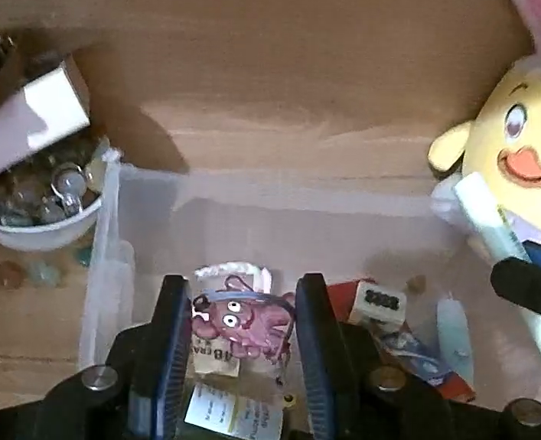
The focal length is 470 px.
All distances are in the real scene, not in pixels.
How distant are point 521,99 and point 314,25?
170mm

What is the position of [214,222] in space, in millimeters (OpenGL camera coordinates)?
(-33, -1, -277)

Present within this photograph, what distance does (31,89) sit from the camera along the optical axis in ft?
0.70

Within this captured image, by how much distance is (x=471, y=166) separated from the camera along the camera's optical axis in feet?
1.20

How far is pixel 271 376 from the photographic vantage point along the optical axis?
0.26 m

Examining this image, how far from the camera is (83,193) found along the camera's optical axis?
254 mm

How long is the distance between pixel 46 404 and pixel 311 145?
0.33 metres

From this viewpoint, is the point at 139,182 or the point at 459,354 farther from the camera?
the point at 459,354

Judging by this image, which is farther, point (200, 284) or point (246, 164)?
point (246, 164)

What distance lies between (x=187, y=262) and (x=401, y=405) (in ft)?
0.78

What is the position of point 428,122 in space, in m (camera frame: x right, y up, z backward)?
(0.143, 0.086, -0.401)

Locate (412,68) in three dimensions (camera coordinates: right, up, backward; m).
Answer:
(0.117, 0.120, -0.355)

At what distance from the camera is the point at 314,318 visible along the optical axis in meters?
0.10

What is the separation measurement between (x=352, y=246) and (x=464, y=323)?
3.91 inches

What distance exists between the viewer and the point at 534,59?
0.32 metres

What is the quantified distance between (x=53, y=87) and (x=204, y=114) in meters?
0.13

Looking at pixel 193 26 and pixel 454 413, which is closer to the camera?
pixel 454 413

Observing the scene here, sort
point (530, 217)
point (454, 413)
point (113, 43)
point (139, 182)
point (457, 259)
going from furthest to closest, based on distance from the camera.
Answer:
1. point (457, 259)
2. point (530, 217)
3. point (113, 43)
4. point (139, 182)
5. point (454, 413)

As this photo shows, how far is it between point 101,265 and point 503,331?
0.853 feet

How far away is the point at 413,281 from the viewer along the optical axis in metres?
0.33

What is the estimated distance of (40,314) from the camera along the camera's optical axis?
0.827ft

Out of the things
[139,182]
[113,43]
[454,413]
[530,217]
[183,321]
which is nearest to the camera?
[454,413]

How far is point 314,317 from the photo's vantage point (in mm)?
105
